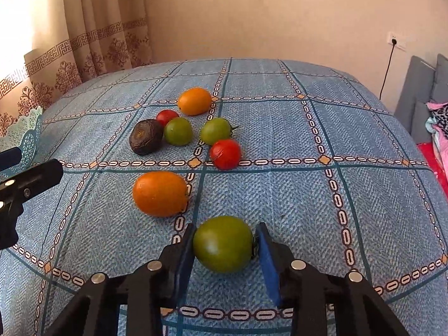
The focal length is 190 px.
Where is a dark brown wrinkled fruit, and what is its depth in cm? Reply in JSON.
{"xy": [145, 139], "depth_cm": 18.2}
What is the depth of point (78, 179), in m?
0.174
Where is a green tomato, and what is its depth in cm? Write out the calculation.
Pixel: (224, 239)
Endpoints: (193, 244), (252, 244)
Span in pixels = 252 - 193 = 59 px
Actual span: about 3.1 cm
Distance from the camera = focal length * actual span / span in pixels = 190 * 3.1 / 59 = 10.0 cm
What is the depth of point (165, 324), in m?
0.091
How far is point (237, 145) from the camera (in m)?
0.168
